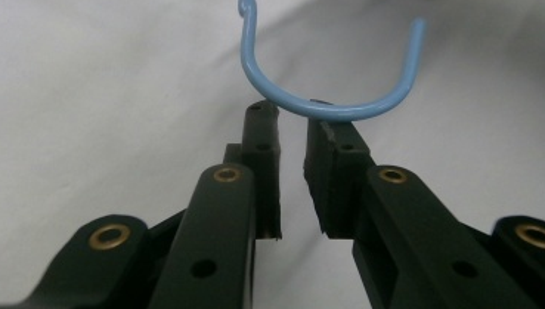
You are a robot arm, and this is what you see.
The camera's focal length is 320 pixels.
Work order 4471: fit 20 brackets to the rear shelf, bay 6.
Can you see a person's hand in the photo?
No, there is no hand in view.

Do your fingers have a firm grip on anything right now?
No, my fingers are apart with nothing clamped between them, though a curved piece lies at their tips.

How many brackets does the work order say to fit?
The work order says to fit 20 brackets.

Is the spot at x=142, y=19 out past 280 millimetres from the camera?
no

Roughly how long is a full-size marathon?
About 42 kilometres

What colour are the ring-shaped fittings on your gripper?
Brass or gold

